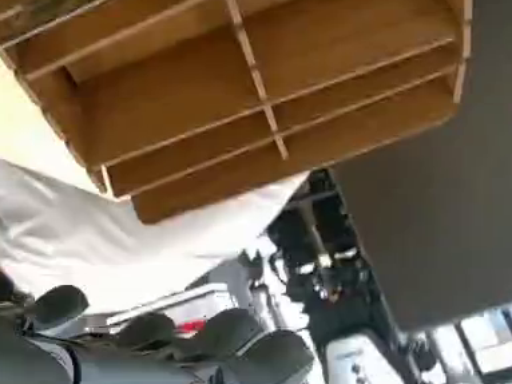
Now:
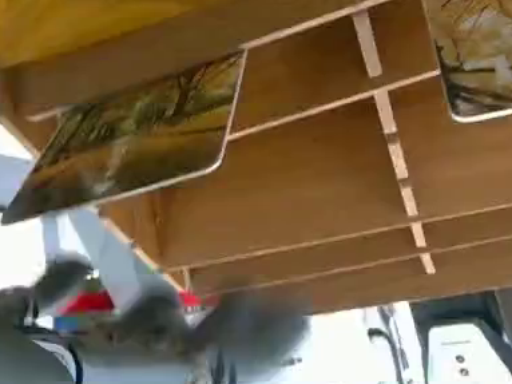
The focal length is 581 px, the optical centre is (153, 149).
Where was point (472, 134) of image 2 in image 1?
[297, 43]
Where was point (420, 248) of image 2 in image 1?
[274, 131]
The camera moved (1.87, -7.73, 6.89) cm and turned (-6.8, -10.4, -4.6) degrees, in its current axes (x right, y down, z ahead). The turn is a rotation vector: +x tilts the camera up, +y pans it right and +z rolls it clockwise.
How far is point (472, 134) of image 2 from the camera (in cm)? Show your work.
Same point in image 1: (297, 43)
Lens distortion: small
Without the rotation = (297, 43) rotated by (6.8, 10.4, 4.6) degrees = (434, -22)
Disparity in y = -22 - 134 = -156 px
Pixels from centre = -22 - 149 = -171 px
Depth = (focal length · move down - pixels from centre · move ahead) / disparity = (581 · (-7.73) - (-171) · 6.89) / (-156) = (-4491.13 - (-1178.19)) / (-156) = -3312.94 / (-156) = 21.2 cm
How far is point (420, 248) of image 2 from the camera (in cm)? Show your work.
Same point in image 1: (274, 131)
Lens distortion: small
Without the rotation = (274, 131) rotated by (6.8, 10.4, 4.6) degrees = (396, 73)
Disparity in y = 73 - 248 = -175 px
Pixels from centre = 73 - 149 = -76 px
Depth = (focal length · move down - pixels from centre · move ahead) / disparity = (581 · (-7.73) - (-76) · 6.89) / (-175) = (-4491.13 - (-523.64)) / (-175) = -3967.49 / (-175) = 22.7 cm
